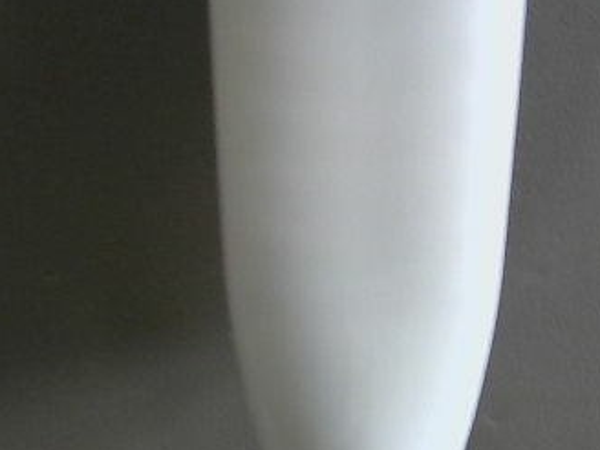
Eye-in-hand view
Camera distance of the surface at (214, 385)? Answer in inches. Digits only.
8.0
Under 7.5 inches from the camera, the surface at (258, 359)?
Yes
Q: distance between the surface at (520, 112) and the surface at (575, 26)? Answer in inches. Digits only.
0.8
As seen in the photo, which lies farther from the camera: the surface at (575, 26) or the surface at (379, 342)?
surface at (575, 26)
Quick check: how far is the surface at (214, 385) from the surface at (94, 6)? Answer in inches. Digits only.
3.6
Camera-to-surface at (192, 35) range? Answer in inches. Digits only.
6.7
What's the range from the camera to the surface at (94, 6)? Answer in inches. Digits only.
6.6
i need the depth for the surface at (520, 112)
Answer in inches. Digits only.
7.0
